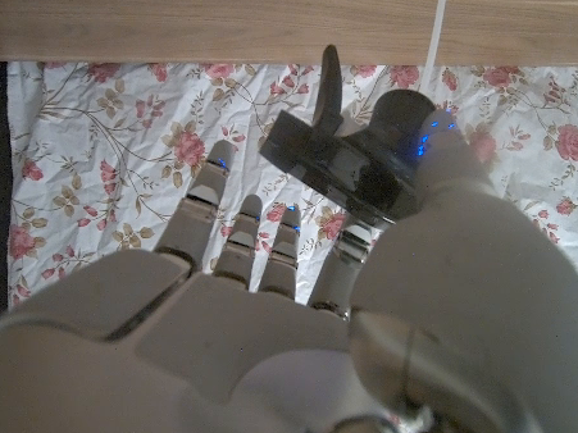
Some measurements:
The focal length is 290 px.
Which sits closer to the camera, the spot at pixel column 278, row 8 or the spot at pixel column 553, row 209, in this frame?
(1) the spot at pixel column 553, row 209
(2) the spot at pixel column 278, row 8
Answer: (2) the spot at pixel column 278, row 8
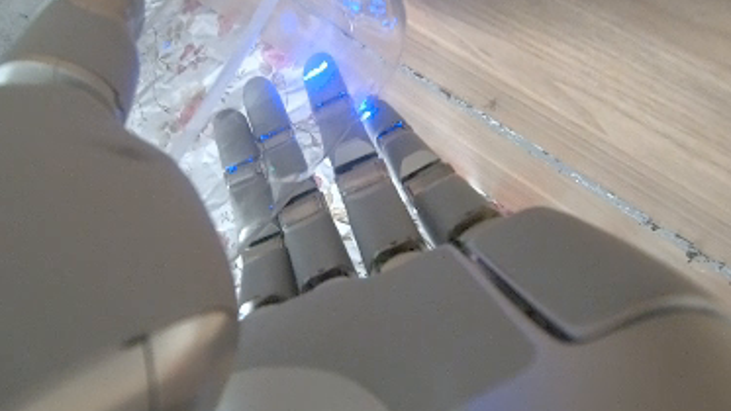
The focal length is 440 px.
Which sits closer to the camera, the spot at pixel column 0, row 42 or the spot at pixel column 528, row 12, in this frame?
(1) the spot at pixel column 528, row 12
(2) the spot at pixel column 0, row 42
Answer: (1) the spot at pixel column 528, row 12
